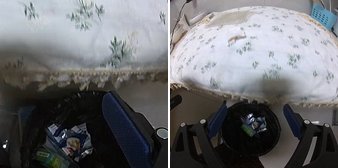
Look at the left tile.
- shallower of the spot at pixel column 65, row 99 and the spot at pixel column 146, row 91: the spot at pixel column 65, row 99
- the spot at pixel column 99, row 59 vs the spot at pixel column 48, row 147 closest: the spot at pixel column 99, row 59
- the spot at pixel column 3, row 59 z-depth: 164 mm
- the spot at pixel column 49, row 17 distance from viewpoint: 172 mm
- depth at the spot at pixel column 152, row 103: 1259 mm
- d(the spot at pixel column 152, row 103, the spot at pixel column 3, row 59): 1236 mm
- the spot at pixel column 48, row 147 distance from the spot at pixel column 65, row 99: 237 mm
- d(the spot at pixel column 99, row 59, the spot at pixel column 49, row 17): 66 mm
